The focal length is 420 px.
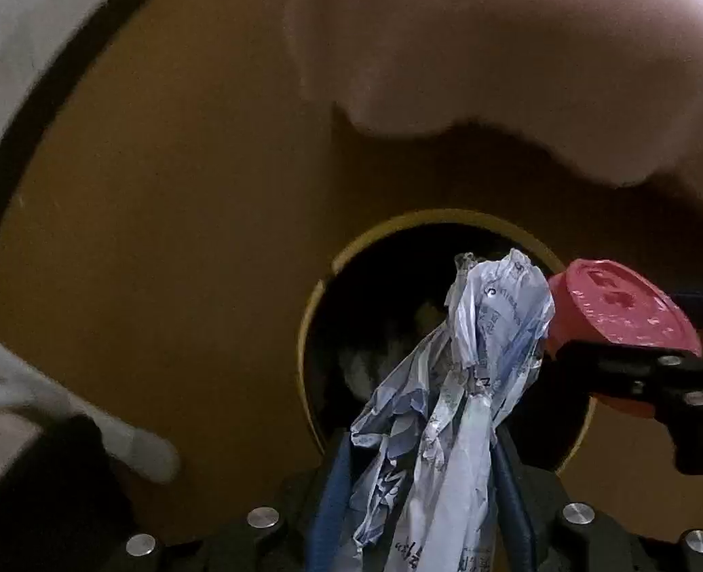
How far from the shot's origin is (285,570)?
2.42 inches

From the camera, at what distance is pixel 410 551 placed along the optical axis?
7.7 cm

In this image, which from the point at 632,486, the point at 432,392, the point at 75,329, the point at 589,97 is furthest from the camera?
the point at 75,329

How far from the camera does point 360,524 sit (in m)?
0.09

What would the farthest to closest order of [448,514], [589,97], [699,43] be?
[589,97]
[699,43]
[448,514]

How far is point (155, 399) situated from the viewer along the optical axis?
49.2cm

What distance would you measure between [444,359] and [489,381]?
0.046ft

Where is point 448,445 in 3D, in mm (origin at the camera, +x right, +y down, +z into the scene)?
(22, 37, 89)

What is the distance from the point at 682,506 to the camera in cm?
38.9

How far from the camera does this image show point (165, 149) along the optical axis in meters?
0.58

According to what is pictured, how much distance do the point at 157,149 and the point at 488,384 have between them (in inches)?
25.14

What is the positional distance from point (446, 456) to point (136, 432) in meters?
0.51

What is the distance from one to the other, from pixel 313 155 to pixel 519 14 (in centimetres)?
35.7

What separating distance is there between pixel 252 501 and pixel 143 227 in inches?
15.78

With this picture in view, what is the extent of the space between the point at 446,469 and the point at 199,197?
0.56 meters

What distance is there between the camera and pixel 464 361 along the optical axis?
3.80 inches

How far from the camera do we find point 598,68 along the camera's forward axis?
28.6cm

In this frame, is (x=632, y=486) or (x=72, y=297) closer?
(x=632, y=486)

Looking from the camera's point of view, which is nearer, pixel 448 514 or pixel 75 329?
pixel 448 514

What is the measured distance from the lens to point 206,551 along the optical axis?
0.224ft

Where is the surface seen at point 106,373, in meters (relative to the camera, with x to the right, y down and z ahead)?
(-0.343, 0.106, 0.497)

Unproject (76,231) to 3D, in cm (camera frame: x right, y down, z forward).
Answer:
(-43.2, -9.9, 54.6)

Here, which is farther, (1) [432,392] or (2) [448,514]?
(1) [432,392]
